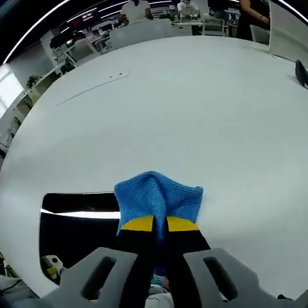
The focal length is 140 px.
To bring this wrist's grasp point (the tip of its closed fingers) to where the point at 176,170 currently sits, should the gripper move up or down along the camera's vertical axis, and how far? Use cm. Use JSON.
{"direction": "up", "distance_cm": 3.8}

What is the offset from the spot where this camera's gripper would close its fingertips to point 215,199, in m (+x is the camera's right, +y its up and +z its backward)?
(0.058, 0.009, -0.003)

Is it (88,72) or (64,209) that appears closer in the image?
(64,209)

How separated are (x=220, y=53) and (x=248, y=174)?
50.0 cm

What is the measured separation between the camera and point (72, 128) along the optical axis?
267mm

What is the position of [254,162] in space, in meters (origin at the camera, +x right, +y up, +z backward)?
(0.131, -0.010, -0.140)

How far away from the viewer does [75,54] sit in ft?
4.52

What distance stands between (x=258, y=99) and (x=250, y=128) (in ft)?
0.35

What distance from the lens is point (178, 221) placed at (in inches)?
3.68

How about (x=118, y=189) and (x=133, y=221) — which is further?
(x=118, y=189)

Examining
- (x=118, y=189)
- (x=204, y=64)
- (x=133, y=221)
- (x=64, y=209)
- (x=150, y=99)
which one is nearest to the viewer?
(x=133, y=221)

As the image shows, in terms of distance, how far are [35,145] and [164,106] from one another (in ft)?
1.26

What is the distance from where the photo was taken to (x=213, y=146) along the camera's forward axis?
0.17 metres

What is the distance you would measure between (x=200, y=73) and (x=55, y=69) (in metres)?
4.11

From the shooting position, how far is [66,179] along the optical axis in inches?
7.49

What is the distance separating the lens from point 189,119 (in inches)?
7.88

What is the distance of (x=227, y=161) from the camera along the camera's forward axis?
5.91 inches

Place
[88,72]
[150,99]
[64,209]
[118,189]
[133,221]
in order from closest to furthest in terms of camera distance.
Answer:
1. [133,221]
2. [118,189]
3. [64,209]
4. [150,99]
5. [88,72]

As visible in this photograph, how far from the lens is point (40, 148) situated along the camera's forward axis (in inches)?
10.59

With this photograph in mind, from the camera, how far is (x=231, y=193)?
0.422 ft

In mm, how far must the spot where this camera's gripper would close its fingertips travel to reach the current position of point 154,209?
31

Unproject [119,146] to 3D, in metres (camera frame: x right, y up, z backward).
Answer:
(-0.052, 0.011, -0.200)

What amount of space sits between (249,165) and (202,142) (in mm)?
72

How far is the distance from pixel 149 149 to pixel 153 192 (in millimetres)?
87

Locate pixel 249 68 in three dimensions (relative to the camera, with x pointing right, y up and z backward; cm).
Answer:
(30.7, 27.5, -28.3)

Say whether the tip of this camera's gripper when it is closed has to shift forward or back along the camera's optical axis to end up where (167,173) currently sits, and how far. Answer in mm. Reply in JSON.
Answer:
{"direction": "forward", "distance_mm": 33}
